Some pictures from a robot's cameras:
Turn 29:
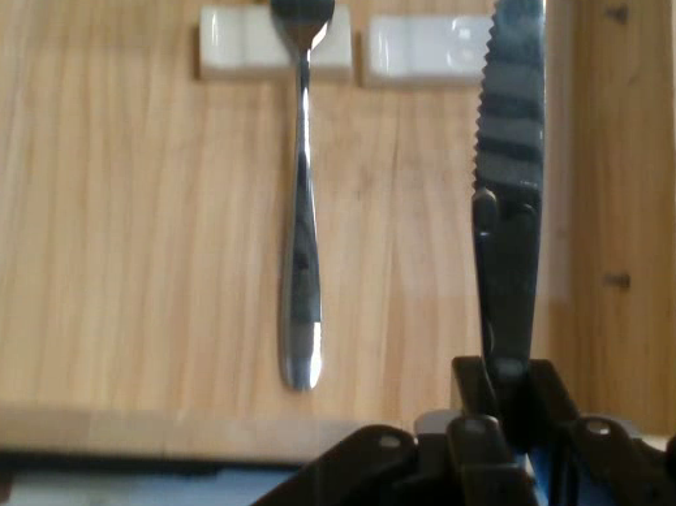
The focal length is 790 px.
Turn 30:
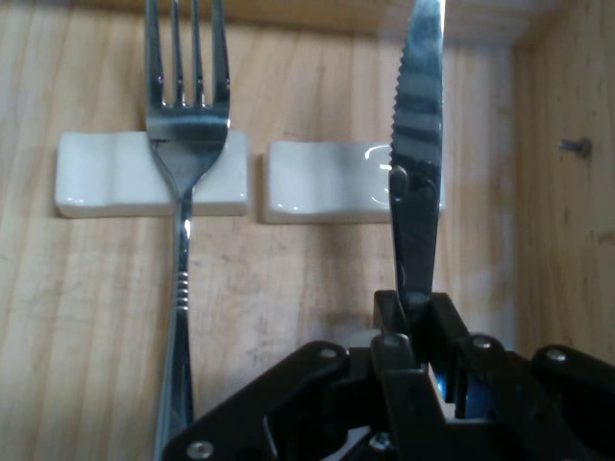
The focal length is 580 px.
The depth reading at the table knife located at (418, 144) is 16.9 cm.
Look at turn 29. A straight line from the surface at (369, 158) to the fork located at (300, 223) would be 5.1 cm long.
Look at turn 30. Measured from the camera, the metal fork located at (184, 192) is 23.1 cm away.
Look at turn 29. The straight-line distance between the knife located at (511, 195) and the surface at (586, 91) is 27.1 cm.
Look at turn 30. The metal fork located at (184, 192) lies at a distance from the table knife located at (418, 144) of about 10.2 cm.
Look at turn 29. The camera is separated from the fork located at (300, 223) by 38.5 cm.
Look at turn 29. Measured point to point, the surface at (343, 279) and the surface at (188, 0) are 16.6 cm apart.
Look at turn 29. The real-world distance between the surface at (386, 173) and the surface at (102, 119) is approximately 14.3 cm.
